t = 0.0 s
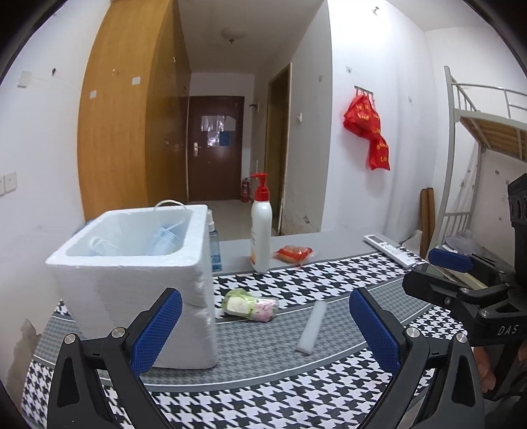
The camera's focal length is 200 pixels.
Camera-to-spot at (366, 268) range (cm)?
44.4 cm

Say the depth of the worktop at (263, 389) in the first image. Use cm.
18.5 cm

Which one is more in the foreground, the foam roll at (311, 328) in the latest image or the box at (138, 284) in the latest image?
The box

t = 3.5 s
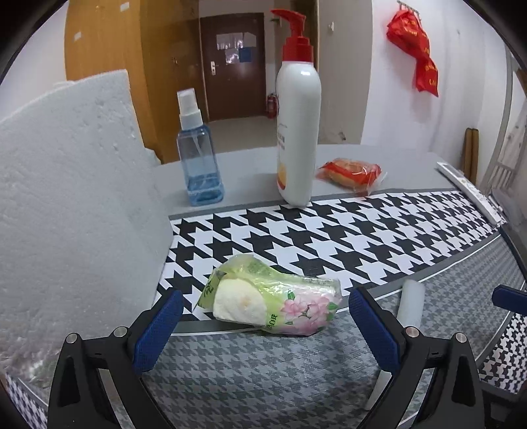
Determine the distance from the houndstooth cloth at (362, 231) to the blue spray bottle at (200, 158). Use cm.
18.2 cm

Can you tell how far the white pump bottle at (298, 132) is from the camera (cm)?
16.0 cm

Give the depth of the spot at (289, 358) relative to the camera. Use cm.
11.2 cm

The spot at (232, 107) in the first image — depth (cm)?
328.2 cm

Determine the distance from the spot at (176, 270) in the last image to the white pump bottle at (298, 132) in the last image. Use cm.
16.0 cm

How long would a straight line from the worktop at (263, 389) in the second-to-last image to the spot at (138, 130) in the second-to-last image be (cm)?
144.8 cm

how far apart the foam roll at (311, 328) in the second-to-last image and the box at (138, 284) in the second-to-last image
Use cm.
23.8 cm

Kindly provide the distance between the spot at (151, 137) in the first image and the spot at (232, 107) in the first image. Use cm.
265.9 cm

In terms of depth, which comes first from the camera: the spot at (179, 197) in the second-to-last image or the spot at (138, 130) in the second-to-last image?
The spot at (138, 130) in the second-to-last image

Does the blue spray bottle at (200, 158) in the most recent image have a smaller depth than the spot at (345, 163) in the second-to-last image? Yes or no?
Yes

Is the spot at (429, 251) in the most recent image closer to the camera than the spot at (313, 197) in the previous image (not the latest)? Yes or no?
Yes

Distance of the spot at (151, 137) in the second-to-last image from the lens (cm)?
118.9 cm

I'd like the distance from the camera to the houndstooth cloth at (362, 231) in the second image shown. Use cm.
18.9 cm

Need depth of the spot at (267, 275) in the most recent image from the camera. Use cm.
12.4 cm

